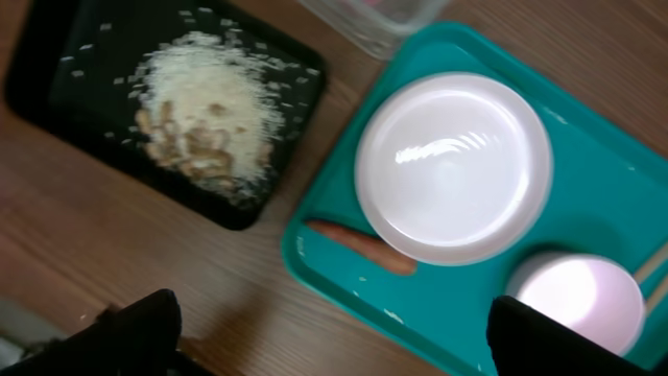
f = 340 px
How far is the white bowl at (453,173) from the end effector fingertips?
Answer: 280 millimeters.
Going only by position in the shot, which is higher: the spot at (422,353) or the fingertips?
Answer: The fingertips.
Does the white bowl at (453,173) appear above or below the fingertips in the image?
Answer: Above.
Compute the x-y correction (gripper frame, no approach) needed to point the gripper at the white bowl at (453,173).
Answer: 120 millimeters right and 65 millimeters down.
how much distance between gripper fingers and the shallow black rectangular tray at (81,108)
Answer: 388 millimeters.
